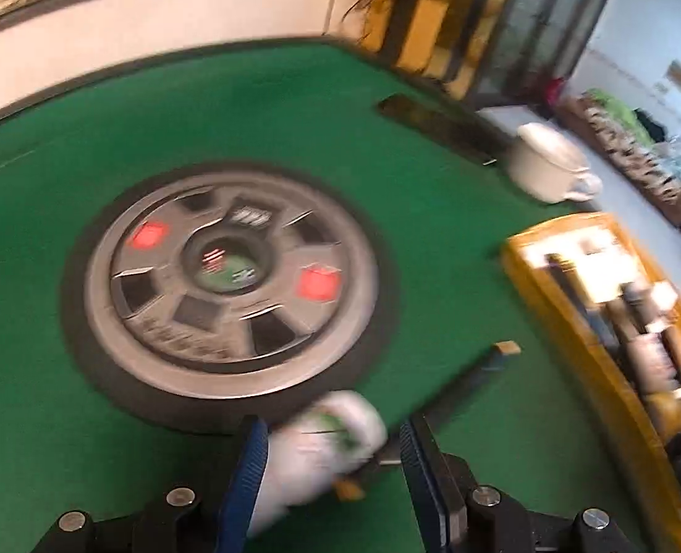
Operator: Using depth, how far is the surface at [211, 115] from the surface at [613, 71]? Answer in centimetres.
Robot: 466.0 centimetres
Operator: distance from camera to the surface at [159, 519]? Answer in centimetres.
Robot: 6.1 centimetres
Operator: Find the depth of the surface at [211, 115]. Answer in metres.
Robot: 0.367 metres
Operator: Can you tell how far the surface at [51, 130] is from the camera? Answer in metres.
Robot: 0.317 metres
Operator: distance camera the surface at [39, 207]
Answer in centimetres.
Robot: 24.3 centimetres
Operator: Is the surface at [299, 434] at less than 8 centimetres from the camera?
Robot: No
